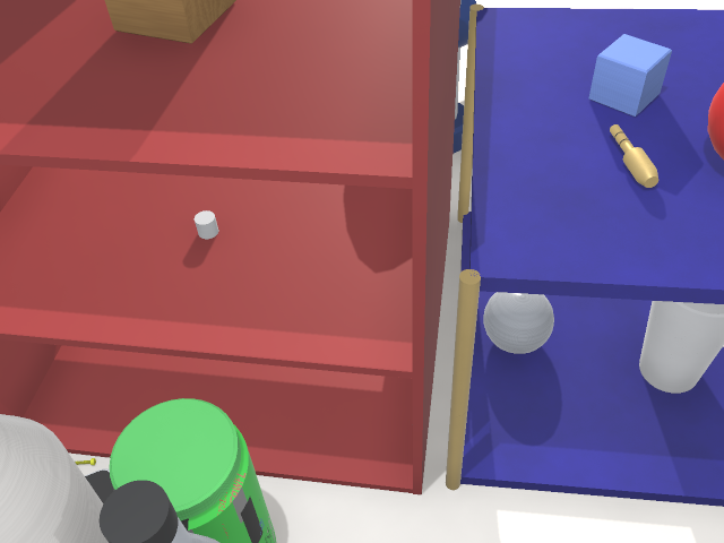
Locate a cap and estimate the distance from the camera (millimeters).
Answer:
(206, 224), 525 millimeters

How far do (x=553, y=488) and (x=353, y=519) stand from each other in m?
0.153

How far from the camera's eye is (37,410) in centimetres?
62.3

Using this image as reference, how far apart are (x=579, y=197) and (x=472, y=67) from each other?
242 millimetres

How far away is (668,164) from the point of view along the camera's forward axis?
0.449m

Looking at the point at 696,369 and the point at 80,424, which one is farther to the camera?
the point at 80,424

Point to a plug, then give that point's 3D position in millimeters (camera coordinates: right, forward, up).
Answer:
[636,160], at (164, 435, 67)

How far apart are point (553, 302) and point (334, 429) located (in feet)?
0.771

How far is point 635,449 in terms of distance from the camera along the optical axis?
1.852 feet

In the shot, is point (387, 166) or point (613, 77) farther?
point (613, 77)

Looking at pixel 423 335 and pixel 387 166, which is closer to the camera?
pixel 387 166

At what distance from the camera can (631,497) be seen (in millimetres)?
548

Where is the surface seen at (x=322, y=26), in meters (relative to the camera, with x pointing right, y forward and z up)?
(-0.023, 0.434, 0.146)

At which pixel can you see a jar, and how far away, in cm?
(196, 470), 41.7 cm

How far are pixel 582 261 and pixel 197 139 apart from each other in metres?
0.213

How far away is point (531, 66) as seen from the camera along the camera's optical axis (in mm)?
533

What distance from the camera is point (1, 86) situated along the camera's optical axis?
0.406m

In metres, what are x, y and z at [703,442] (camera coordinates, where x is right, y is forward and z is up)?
(0.265, 0.566, -0.133)

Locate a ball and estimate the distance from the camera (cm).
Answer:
(518, 321), 59.2 cm

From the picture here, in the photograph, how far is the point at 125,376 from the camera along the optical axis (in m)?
0.643

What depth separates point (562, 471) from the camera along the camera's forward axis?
0.555 m
